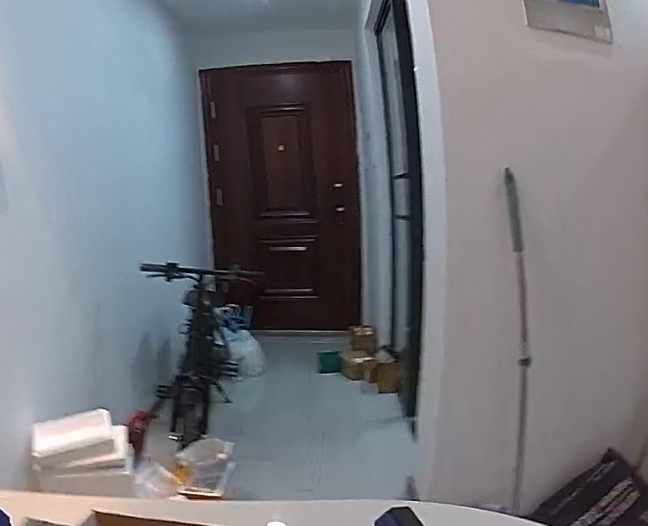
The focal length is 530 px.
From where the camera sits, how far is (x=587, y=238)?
1.54 metres

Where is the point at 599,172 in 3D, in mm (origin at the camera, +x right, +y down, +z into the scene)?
(887, -320, 1519)

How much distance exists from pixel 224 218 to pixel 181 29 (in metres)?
1.57

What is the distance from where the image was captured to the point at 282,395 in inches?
119.72

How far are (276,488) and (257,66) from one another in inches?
130.57

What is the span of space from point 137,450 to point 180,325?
1.54 meters

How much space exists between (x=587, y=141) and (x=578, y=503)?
1.13 metres

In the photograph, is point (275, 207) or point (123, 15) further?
point (275, 207)

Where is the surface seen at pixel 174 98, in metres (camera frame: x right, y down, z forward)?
(-0.929, -1.125, 3.332)

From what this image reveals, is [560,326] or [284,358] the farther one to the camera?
[284,358]

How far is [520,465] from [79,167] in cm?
190.5

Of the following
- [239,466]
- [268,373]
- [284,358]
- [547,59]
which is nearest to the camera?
[547,59]

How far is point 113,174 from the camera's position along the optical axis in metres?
2.24

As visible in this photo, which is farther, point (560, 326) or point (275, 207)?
point (275, 207)

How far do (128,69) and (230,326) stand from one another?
1608mm

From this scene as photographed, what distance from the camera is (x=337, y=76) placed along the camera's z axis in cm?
414.6

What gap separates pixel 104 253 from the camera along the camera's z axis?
6.909ft

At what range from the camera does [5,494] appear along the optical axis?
555 millimetres

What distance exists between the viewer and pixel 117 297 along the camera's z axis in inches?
88.52

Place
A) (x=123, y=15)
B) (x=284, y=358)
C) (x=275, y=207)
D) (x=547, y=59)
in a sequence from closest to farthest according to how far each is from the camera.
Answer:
(x=547, y=59)
(x=123, y=15)
(x=284, y=358)
(x=275, y=207)

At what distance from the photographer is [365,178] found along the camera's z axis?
400.8 cm

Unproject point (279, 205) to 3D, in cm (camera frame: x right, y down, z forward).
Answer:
(-34.5, -45.8, 426.7)

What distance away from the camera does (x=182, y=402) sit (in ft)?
6.47
